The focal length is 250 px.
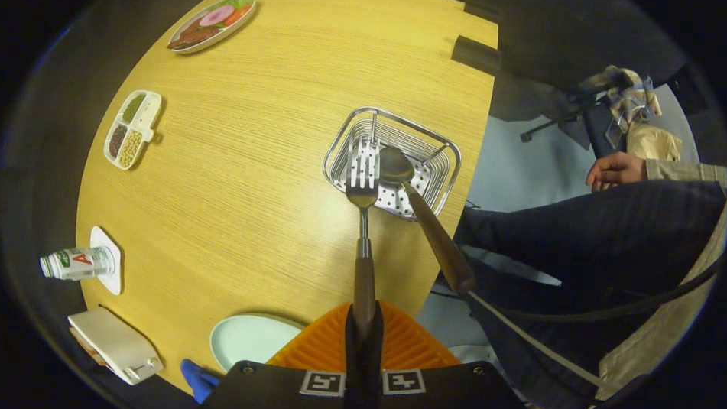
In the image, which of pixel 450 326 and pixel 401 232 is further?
pixel 450 326

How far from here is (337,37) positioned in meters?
0.28

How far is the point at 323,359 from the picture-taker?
0.08 meters

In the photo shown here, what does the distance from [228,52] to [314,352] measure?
45.7 centimetres

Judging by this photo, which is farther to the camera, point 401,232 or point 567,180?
point 567,180

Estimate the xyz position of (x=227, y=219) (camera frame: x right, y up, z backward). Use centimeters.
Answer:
(-16.5, -2.1, -26.6)

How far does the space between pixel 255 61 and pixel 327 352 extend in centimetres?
39.6

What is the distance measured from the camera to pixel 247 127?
0.27m

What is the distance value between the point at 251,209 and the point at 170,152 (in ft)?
0.58

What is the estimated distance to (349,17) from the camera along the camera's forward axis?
28.5 centimetres

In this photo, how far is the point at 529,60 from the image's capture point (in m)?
0.69

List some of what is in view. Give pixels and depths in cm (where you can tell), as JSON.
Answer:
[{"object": "wire cutlery holder", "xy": [341, 144]}, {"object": "pale green plate", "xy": [248, 340], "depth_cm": 24.8}, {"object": "fork", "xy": [362, 191]}, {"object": "spoon", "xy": [397, 166], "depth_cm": 24.2}, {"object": "white box", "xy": [114, 344]}, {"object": "bottle", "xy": [75, 262]}]

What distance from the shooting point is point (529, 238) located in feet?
1.30

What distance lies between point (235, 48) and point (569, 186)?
167.9cm

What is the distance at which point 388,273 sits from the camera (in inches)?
10.66

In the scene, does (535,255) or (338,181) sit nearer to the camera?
(338,181)

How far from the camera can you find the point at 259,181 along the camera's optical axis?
10.59 inches

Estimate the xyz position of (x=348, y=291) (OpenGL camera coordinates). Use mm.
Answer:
(-17, -115, -267)
